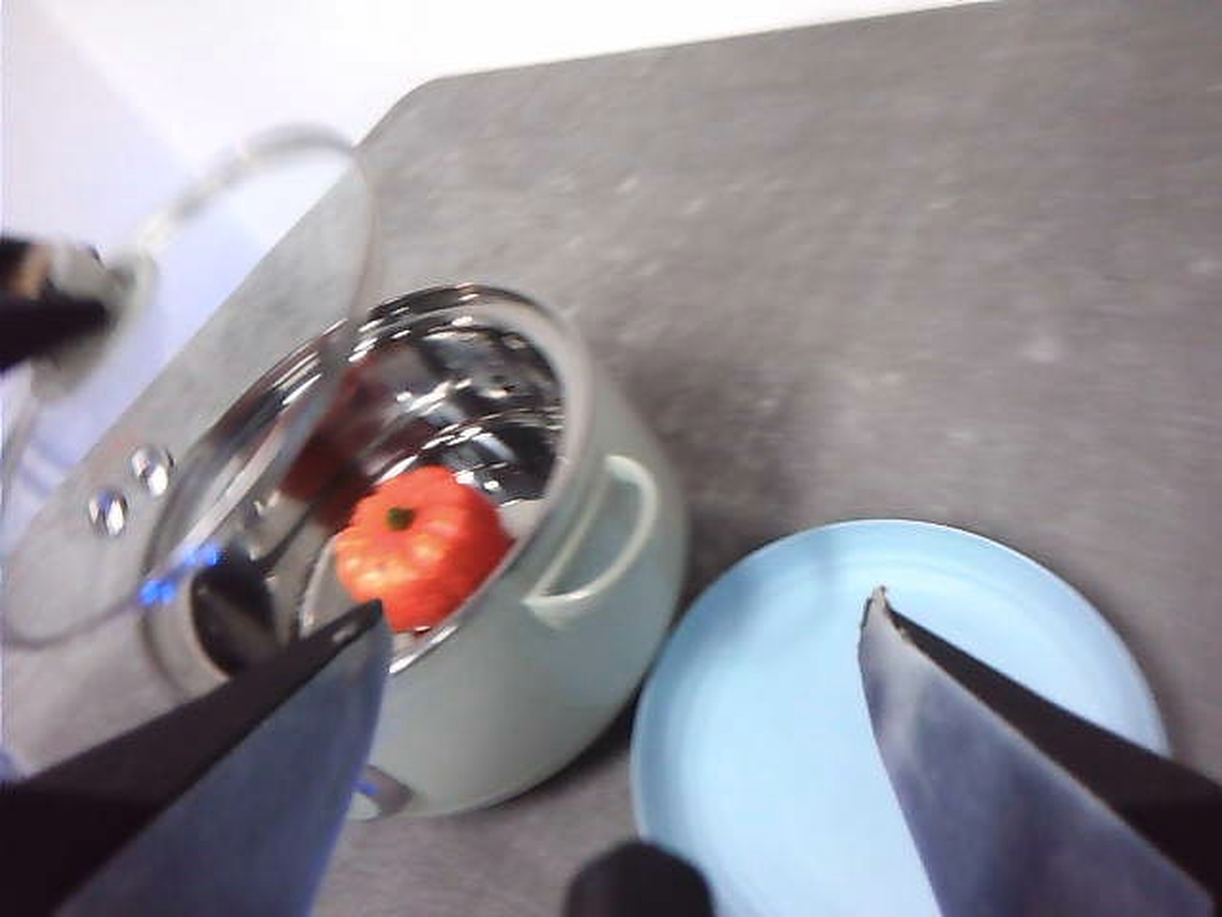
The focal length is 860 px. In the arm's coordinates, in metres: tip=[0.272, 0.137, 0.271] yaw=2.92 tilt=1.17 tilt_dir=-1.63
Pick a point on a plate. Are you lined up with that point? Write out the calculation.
Plate: at (764, 746)
Going straight down, the gripper lands: below the image
Error right in the image ~ 0.024 m
Error up in the image ~ -0.035 m (as if seen from straight overhead; perspective puts the point's pixel above the landing spot)
Image right, in the arm's axes = (cos(yaw), sin(yaw)) = (cos(2.92), sin(2.92)) = (-0.976, 0.220)
Image up, in the arm's axes = (-sin(yaw), cos(yaw)) = (-0.220, -0.976)
Move = error right * image right + error up * image up = 0.024 * (-0.976, 0.220) + (-0.035) * (-0.220, -0.976) = (-0.016, 0.039) m
New position = tip + move = (0.272, 0.137) + (-0.016, 0.039) = (0.256, 0.176) m
Distance to move = sqrt((-0.016)**2 + 0.039**2) = 0.042 m
Lined up (within 0.02 m)? 0.042 >= 0.02, so no
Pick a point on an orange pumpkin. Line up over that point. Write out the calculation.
Orange pumpkin: at (421, 541)
Going straight down, the gripper lands: below the image
Error right in the image ~ -0.152 m
Error up in the image ~ 0.169 m
Image right, in the arm's axes = (cos(yaw), sin(yaw)) = (cos(2.92), sin(2.92)) = (-0.976, 0.220)
Image up, in the arm's axes = (-sin(yaw), cos(yaw)) = (-0.220, -0.976)
Move = error right * image right + error up * image up = -0.152 * (-0.976, 0.220) + 0.169 * (-0.220, -0.976) = (0.111, -0.198) m
New position = tip + move = (0.272, 0.137) + (0.111, -0.198) = (0.383, -0.061) m
Distance to move = sqrt(0.111**2 + (-0.198)**2) = 0.227 m
Lined up to begin with (within 0.02 m)? 0.227 >= 0.02, so no
